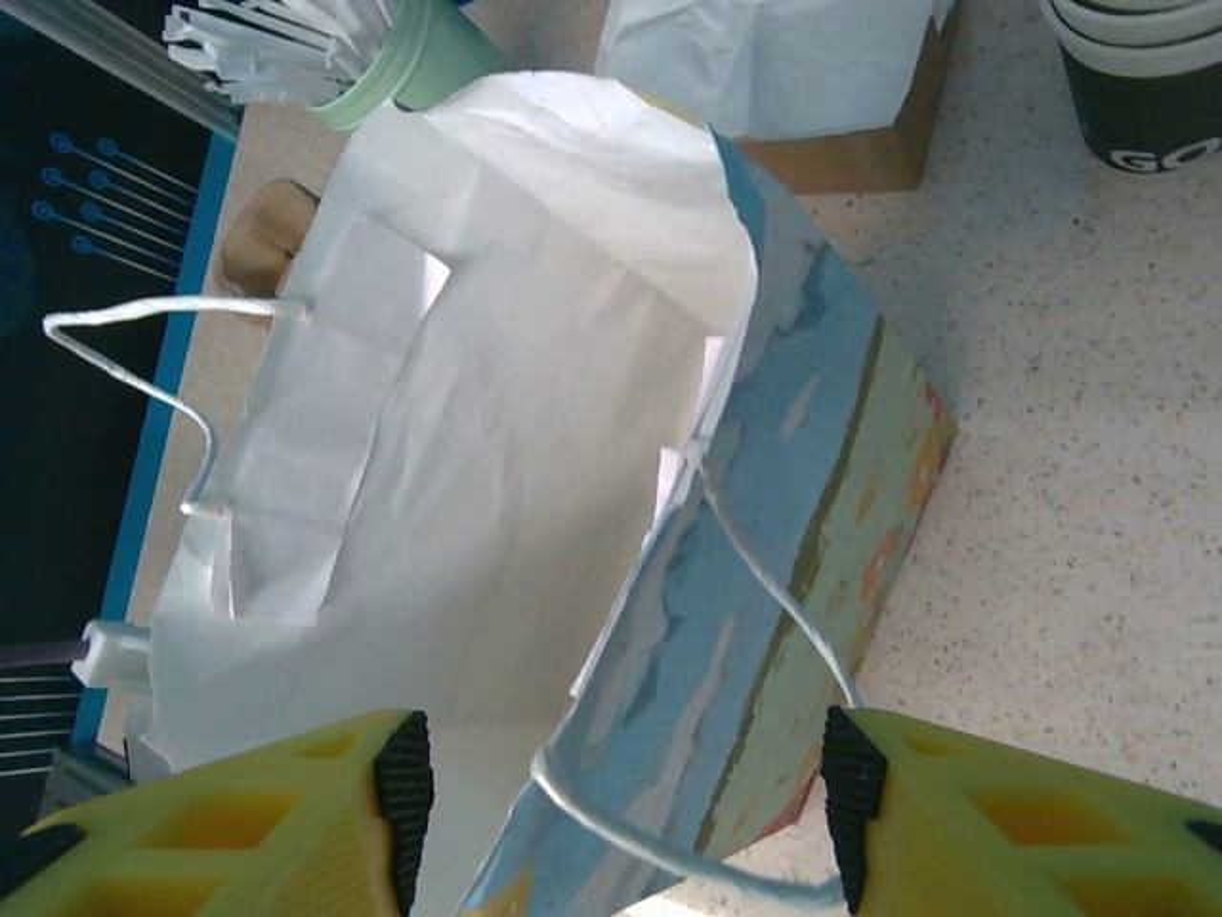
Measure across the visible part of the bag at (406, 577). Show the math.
True size ≈ 24.7 cm
Opposite edges: (147, 741), (861, 290)
Apparent size = √((861 − 147)² + (741 − 290)²) = 845 px
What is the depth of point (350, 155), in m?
0.22
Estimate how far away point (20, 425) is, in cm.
73.7
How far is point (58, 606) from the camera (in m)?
0.77
